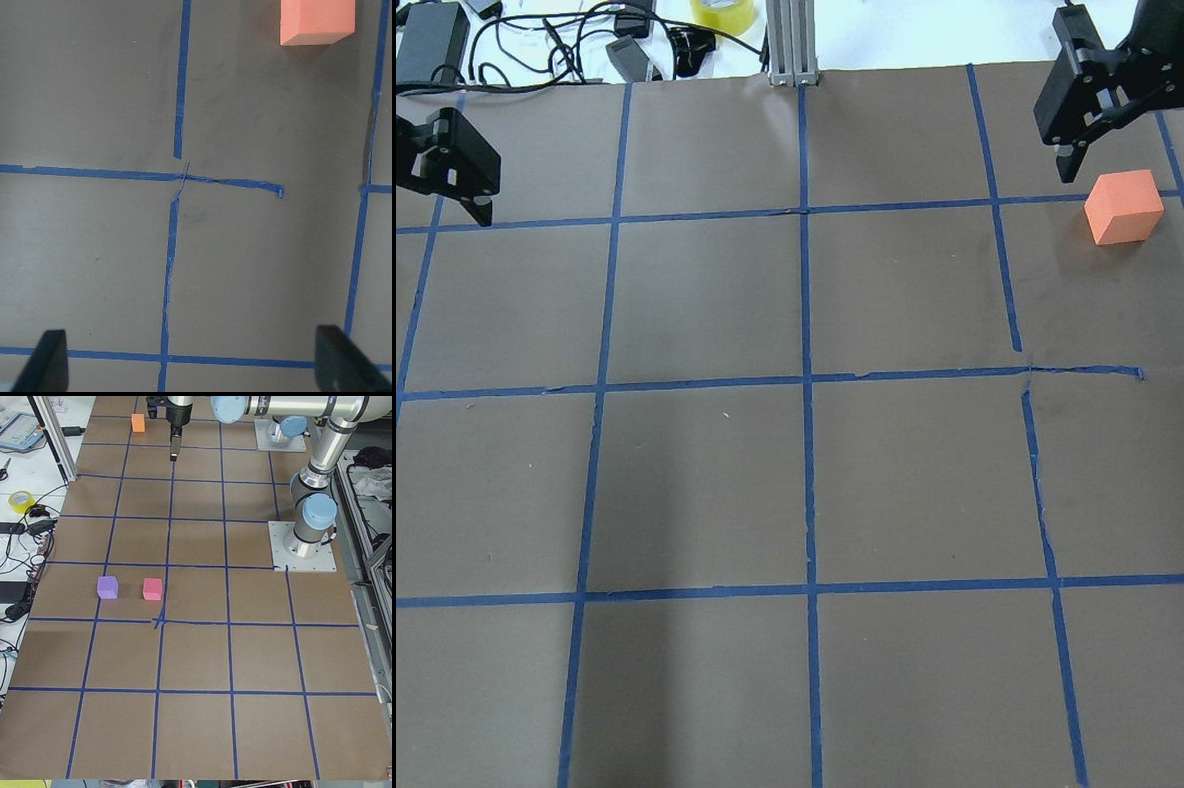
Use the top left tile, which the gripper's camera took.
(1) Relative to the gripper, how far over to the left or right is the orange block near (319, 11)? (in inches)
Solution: 6.1 inches to the right
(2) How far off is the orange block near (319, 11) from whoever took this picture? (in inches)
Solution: 16.8 inches
